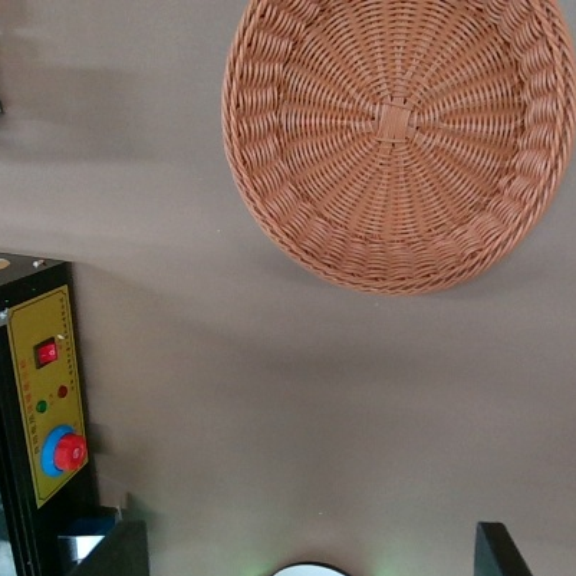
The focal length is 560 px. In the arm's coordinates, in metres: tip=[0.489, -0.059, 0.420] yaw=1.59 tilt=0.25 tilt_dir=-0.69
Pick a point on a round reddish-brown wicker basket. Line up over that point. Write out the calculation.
Round reddish-brown wicker basket: at (400, 129)
Going straight down, the gripper lands at: (408, 266)
Error right in the picture ≈ -0.012 m
Error up in the picture ≈ 0.120 m
Picture right, in the arm's axes = (cos(yaw), sin(yaw)) = (cos(1.59), sin(1.59)) = (-0.019, 1.000)
Picture up, in the arm's axes = (-sin(yaw), cos(yaw)) = (-1.000, -0.019)
Move = error right * picture right + error up * picture up = -0.012 * (-0.019, 1.000) + 0.120 * (-1.000, -0.019) = (-0.120, -0.014) m
New position = tip + move = (0.489, -0.059) + (-0.120, -0.014) = (0.369, -0.073) m
Distance to move = sqrt((-0.120)^2 + (-0.014)^2) = 0.121 m
Lined up to begin with (within 0.02 m)? 0.121 >= 0.02, so no
